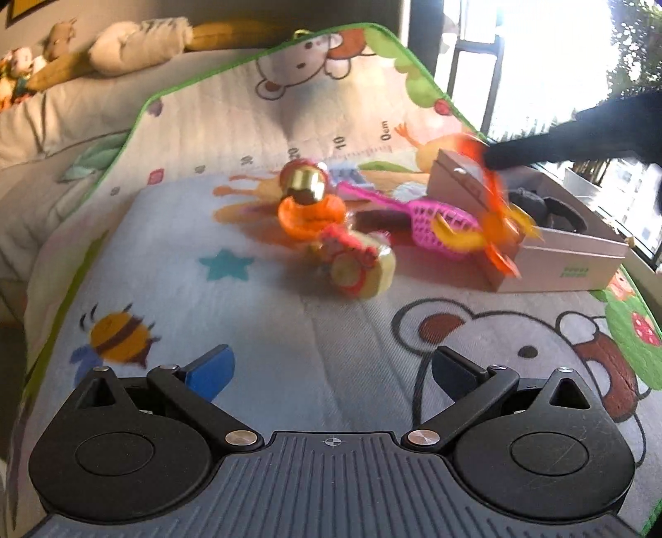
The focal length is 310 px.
<question>Who's closer to the camera, the cardboard box at pixel (575, 253) or the play mat at pixel (290, 331)?
A: the cardboard box
B: the play mat</question>
<answer>B</answer>
<question>Which is nearer in depth, the round red-yellow toy at pixel (358, 265) or the orange scoop at pixel (310, 213)?
A: the round red-yellow toy
B: the orange scoop</question>
<answer>A</answer>
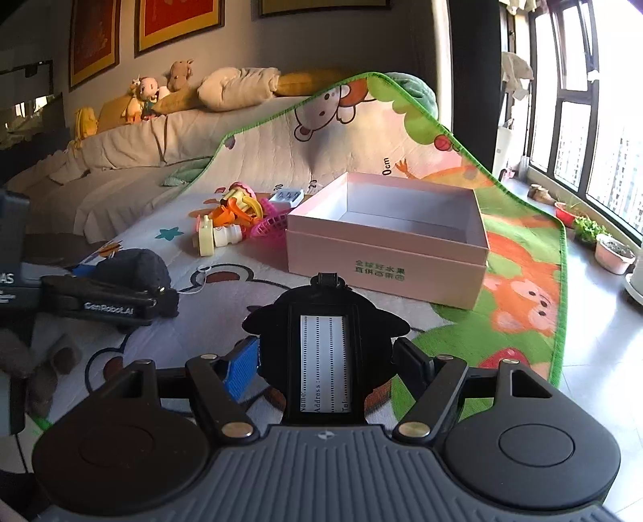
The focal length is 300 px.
<question>Who's closer to the camera, the point at (514, 123) or the sofa at pixel (133, 143)?
A: the sofa at pixel (133, 143)
B: the point at (514, 123)</question>
<answer>A</answer>
<question>Which is nearer in depth, the point at (206, 283) or the pink open box at pixel (386, 257)?
A: the pink open box at pixel (386, 257)
B: the point at (206, 283)</question>
<answer>A</answer>
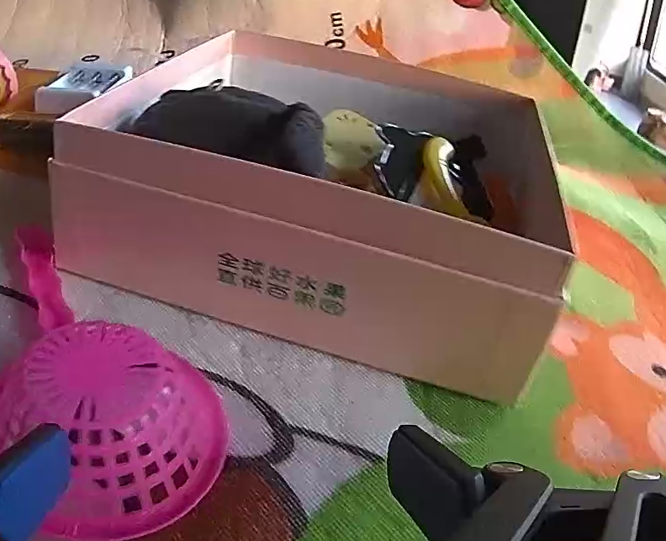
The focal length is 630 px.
<question>Who's closer to the camera, the box at pixel (301, 257) or the upturned pink plastic basket at pixel (115, 429)?
A: the box
B: the upturned pink plastic basket</question>
<answer>B</answer>
<question>Which is nearer in depth, the point at (110, 66) or the point at (430, 320)?
A: the point at (430, 320)
B: the point at (110, 66)</question>
<answer>A</answer>
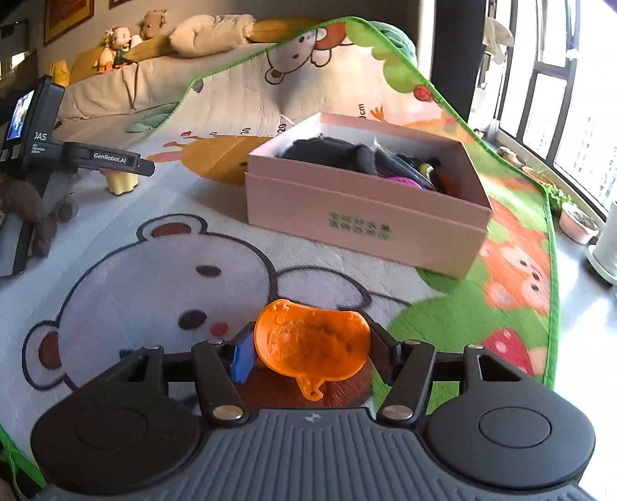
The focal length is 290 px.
<question>Who's closer to the camera, the orange mould at pixel (311, 347) or the point at (105, 272)?
A: the orange mould at pixel (311, 347)
B: the point at (105, 272)</question>
<answer>A</answer>
<question>Which is nearer in depth, the point at (444, 303) or the point at (215, 213)?
A: the point at (444, 303)
B: the point at (215, 213)</question>
<answer>A</answer>
